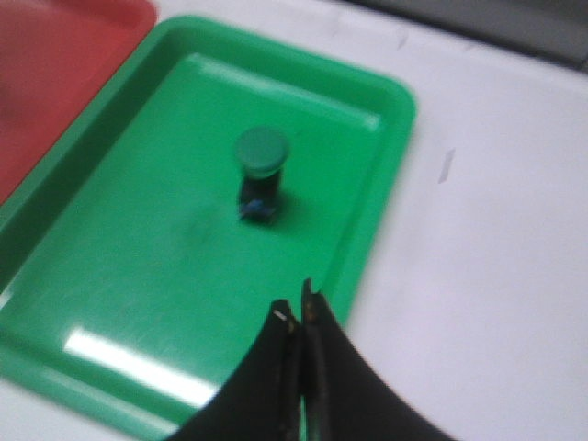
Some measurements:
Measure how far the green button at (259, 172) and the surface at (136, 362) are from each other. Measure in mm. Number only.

152

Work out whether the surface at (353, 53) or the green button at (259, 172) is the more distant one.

surface at (353, 53)

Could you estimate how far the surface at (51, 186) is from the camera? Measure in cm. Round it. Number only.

35

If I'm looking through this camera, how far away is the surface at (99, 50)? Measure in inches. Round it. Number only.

18

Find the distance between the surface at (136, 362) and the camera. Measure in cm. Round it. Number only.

30

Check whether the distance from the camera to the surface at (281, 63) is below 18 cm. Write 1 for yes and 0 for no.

0

